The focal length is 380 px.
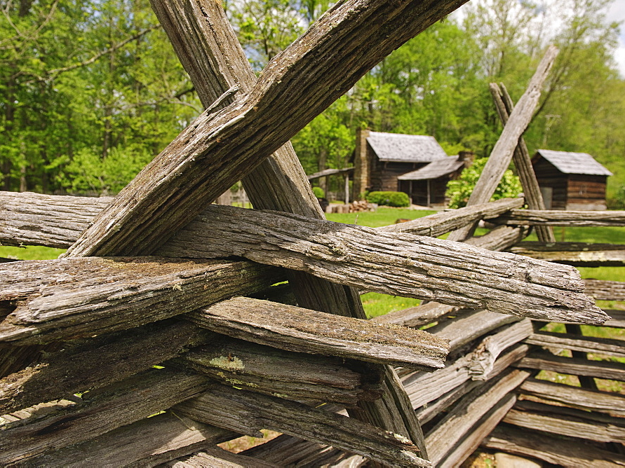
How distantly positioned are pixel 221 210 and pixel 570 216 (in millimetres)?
2935

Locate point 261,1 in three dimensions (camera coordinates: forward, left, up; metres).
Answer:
(7.97, 1.08, 4.95)

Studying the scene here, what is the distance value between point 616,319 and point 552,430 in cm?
117

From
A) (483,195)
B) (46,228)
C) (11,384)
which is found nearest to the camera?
(11,384)

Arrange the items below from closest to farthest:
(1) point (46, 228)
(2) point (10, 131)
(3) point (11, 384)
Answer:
(3) point (11, 384) → (1) point (46, 228) → (2) point (10, 131)

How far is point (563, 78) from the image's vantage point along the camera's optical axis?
25355mm

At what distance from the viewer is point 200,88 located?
1629mm

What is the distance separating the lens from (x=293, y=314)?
1493mm

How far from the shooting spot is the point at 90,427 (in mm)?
1379

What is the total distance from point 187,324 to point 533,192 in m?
3.82

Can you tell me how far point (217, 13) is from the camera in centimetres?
152

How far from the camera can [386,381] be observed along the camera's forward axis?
6.17ft

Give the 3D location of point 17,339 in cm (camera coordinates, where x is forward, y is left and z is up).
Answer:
(101, 80, -29)

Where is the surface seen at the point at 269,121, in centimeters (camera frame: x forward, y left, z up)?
(127, 15, 38)

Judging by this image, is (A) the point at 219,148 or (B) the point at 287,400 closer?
(A) the point at 219,148

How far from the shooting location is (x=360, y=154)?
28.4m

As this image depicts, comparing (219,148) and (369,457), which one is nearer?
(219,148)

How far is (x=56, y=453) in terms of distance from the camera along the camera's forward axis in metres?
1.35

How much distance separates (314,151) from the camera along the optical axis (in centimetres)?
3082

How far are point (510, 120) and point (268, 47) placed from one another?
5761 millimetres

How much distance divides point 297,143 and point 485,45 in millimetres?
20603

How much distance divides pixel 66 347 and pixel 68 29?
20941 millimetres

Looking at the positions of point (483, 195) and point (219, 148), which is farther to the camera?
point (483, 195)
